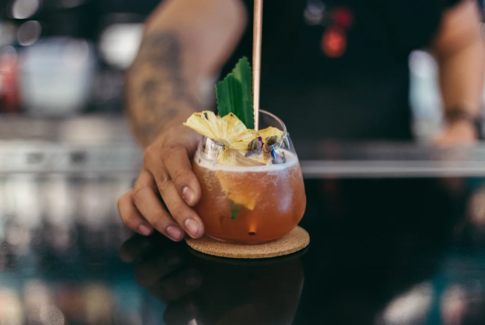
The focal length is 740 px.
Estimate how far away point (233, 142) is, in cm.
58.8
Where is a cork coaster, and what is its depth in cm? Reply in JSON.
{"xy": [256, 249], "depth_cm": 60.4}
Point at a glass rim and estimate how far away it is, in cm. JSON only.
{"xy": [272, 146], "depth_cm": 60.2}
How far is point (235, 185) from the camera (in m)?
0.597
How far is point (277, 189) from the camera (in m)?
0.604
